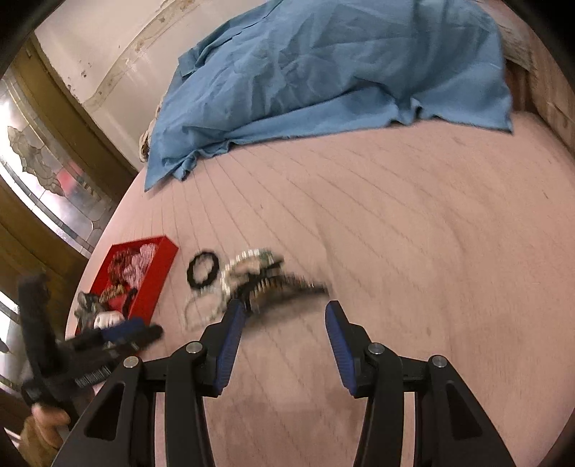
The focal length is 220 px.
Point (251, 223) — depth?
301 millimeters

Where along the depth axis is the tray, counting from the camera?
300 millimeters

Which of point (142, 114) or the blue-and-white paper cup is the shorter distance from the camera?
no blue-and-white paper cup in this image

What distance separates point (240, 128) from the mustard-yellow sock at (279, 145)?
no mustard-yellow sock in view

What depth does the camera see point (166, 355) at?
228 millimeters

